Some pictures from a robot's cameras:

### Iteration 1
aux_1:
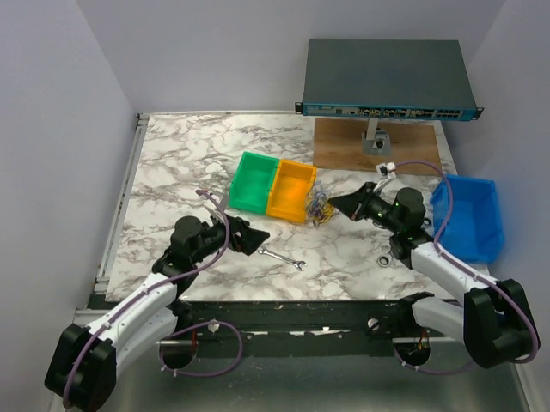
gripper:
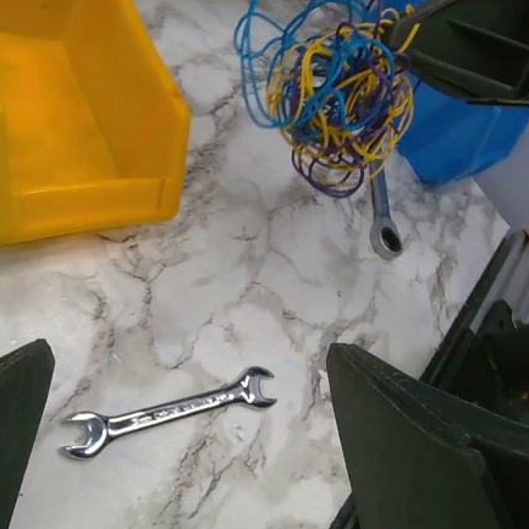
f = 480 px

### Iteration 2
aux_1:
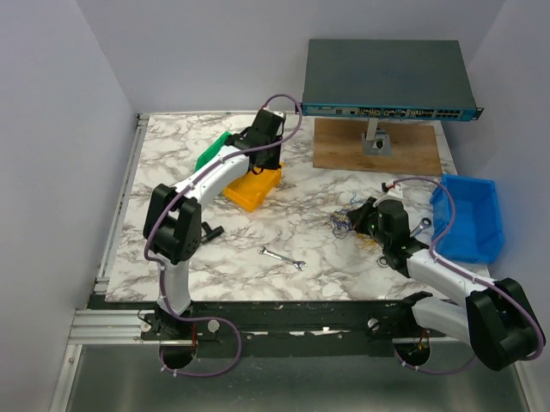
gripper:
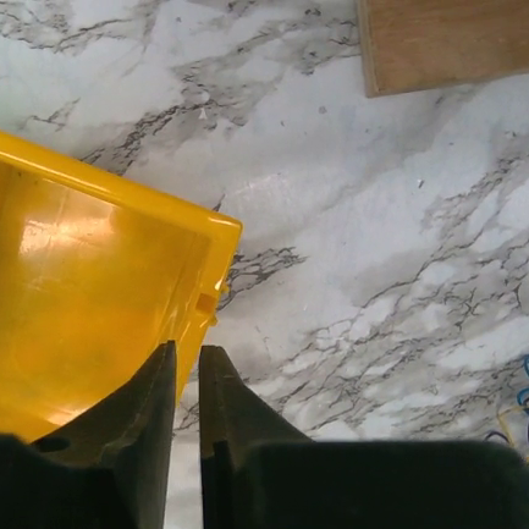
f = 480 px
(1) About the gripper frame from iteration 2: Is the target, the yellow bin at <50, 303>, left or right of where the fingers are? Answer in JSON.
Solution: {"value": "left"}
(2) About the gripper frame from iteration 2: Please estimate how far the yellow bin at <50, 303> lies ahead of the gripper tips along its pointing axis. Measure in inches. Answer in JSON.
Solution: {"value_in": 3.2}
